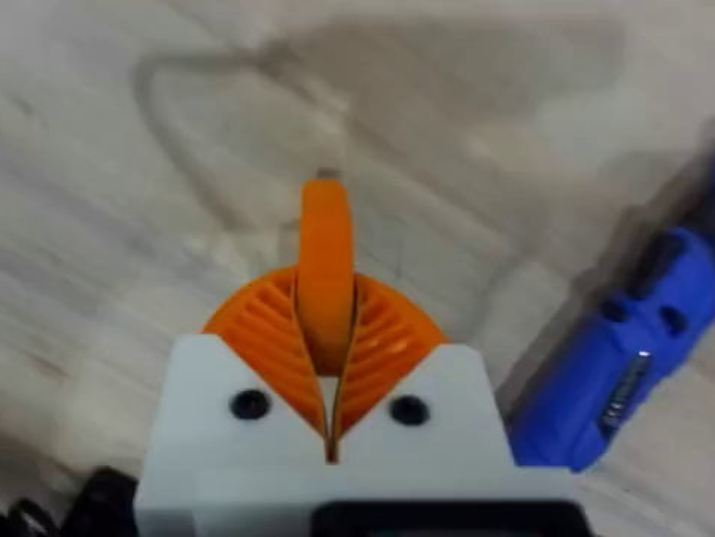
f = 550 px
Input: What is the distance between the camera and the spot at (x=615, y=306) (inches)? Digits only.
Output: 11.4
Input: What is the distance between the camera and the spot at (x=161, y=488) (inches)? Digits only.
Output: 4.4
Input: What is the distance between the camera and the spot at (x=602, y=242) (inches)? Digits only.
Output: 11.8
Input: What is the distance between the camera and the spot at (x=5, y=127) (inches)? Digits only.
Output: 9.8
